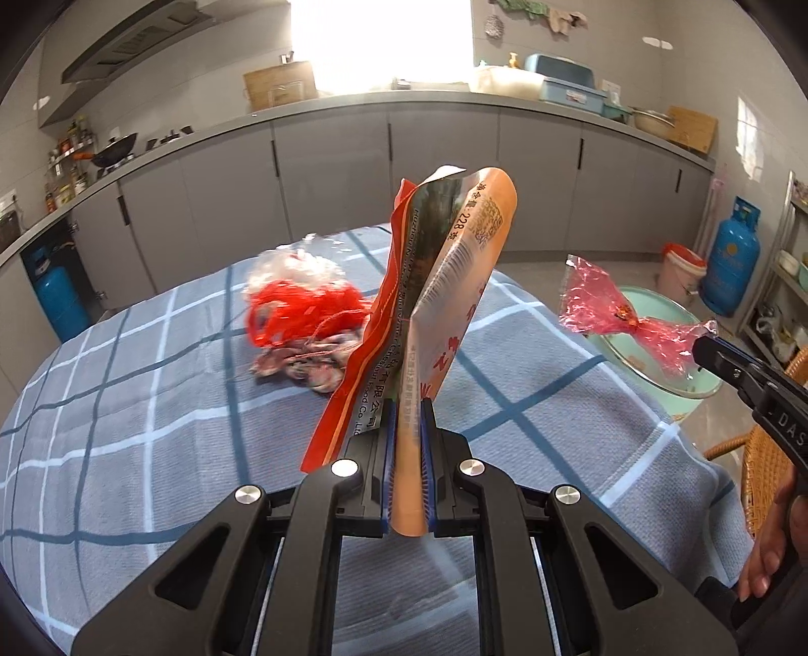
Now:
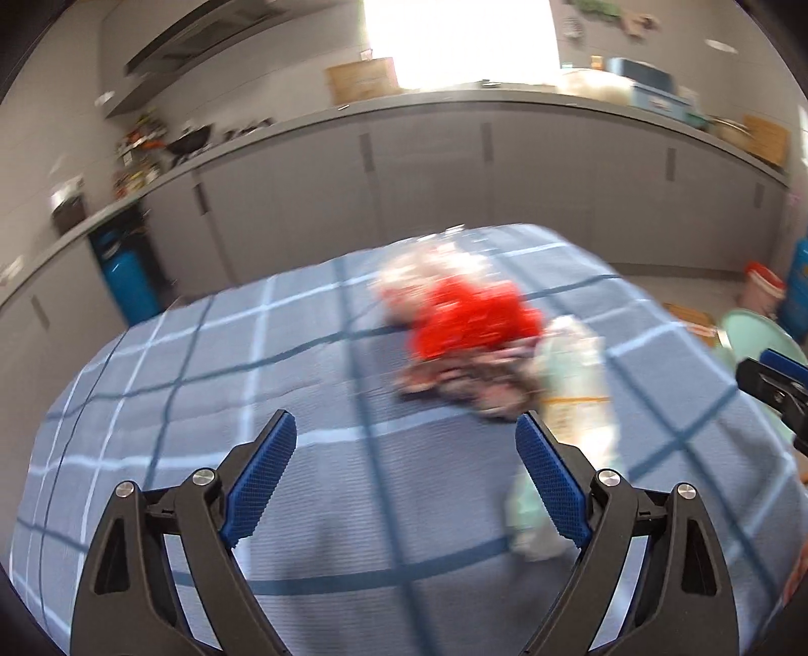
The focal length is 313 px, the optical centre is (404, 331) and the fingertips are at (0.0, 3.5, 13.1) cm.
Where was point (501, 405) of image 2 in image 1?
[326, 382]
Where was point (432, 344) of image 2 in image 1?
[272, 337]
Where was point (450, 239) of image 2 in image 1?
[305, 245]
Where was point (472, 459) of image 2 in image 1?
[307, 427]
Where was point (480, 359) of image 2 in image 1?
[312, 345]
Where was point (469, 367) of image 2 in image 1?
[304, 353]
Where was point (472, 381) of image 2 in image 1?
[306, 364]
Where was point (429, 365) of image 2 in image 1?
[275, 353]
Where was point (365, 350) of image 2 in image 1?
[238, 344]
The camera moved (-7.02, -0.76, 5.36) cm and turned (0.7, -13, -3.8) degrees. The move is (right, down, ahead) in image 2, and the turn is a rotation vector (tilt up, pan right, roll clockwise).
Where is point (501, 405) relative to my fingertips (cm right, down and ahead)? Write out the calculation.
In image 1: (326, 382)
Lens distortion: too large to triangulate
Depth by eye ≈ 19.2 cm
Right of the camera ≈ 6.3 cm
Down from the camera ≈ 4.8 cm
Offset = (right, down, depth) − fingertips = (6.3, 4.8, 19.2) − (0.0, 3.5, 13.1) = (6.3, 1.3, 6.1) cm
Between the fingers? no
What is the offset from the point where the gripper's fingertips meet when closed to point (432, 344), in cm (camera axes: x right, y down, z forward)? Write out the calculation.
In image 1: (272, 337)
Lens distortion: too large to triangulate
Depth by eye ≈ 19.9 cm
Right of the camera = (x − centre x) × depth / focal length = (432 − 404) × 19.9 / 313 = 1.8 cm
Down from the camera = (y − centre y) × depth / focal length = (344 − 331) × 19.9 / 313 = 0.8 cm
Offset = (right, down, depth) − fingertips = (1.8, 0.8, 19.9) − (0.0, 3.5, 13.1) = (1.8, -2.7, 6.8) cm
Between the fingers? no
